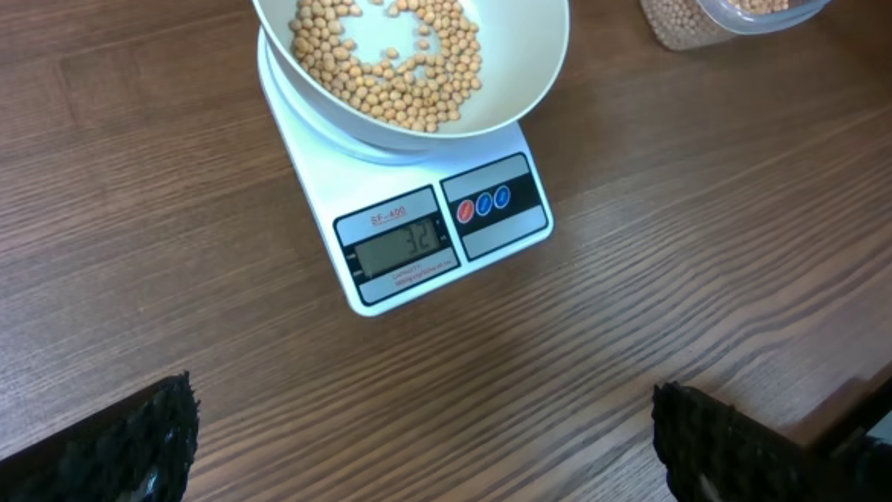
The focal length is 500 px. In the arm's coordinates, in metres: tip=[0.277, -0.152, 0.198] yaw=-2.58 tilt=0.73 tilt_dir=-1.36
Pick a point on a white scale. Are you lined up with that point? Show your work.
White scale: at (424, 214)
Where the gripper would land if it went straight down: (328, 361)
Gap right in the image ≈ 0.052 m
Gap up in the image ≈ 0.089 m
Image right, in the arm's axes = (cos(yaw), sin(yaw)) = (cos(-2.58), sin(-2.58)) = (-0.846, -0.533)
Image up, in the arm's axes = (-sin(yaw), cos(yaw)) = (0.533, -0.846)
Move = gap right × image right + gap up × image up = 0.052 × (-0.846, -0.533) + 0.089 × (0.533, -0.846) = (0.003, -0.103) m
New position = tip + move = (0.277, -0.152) + (0.003, -0.103) = (0.280, -0.255) m
Length of the move = √(0.003² + (-0.103)²) = 0.103 m
Lined up (within 0.02 m)? 0.103 ≥ 0.02, so no
